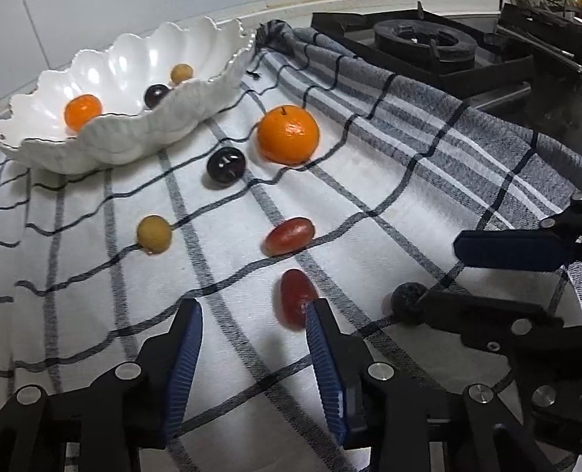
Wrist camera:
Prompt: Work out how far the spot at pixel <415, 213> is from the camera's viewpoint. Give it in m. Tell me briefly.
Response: 0.207 metres, roughly.

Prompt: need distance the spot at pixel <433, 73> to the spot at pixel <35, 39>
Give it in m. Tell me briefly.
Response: 0.480 metres or so.

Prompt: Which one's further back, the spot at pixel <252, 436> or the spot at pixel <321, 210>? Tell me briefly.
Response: I'd go with the spot at pixel <321, 210>.

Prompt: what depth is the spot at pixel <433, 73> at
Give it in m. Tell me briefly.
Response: Somewhere near 0.233 metres.

